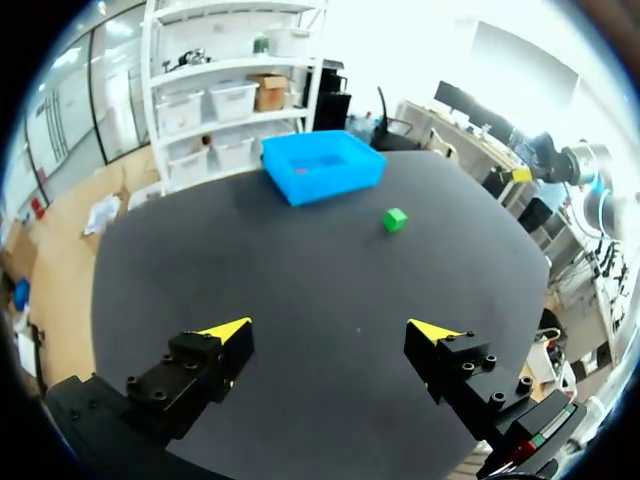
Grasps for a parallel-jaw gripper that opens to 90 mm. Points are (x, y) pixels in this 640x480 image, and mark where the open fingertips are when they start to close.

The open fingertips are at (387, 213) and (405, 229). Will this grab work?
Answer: Yes

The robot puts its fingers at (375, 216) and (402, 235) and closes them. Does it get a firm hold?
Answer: Yes

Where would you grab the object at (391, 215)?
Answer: [[378, 212], [406, 235]]

